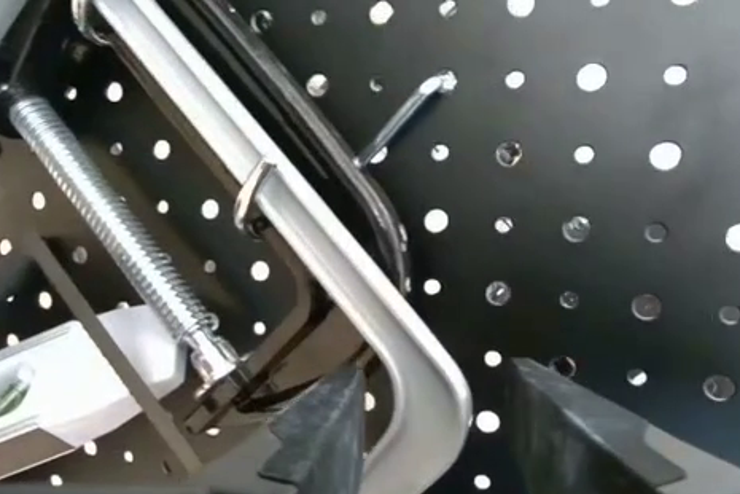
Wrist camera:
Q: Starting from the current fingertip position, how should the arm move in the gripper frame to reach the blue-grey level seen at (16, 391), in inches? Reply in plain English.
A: For the jaws to reach the blue-grey level seen at (16, 391), they need to travel 4.4 inches left, 0.8 inches down and 1.0 inches forward.
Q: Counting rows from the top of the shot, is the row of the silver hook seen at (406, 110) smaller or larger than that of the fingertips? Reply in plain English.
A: The row number is smaller for the silver hook seen at (406, 110).
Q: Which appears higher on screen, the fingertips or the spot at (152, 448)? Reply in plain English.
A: The fingertips are higher in the photo.
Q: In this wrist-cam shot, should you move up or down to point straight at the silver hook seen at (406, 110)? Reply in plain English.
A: Per the wrist feed, pointing the jaws at the silver hook seen at (406, 110) needs a move up.
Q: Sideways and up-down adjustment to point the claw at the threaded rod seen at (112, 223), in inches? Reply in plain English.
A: Before approaching the threaded rod seen at (112, 223), the arm must first move 3.4 inches left and 0.9 inches up.
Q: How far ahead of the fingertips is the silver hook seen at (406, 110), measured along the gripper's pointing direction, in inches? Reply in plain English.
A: Only counting the approach direction, the silver hook seen at (406, 110) is forward of the fingertip plane by 1.8 inches.
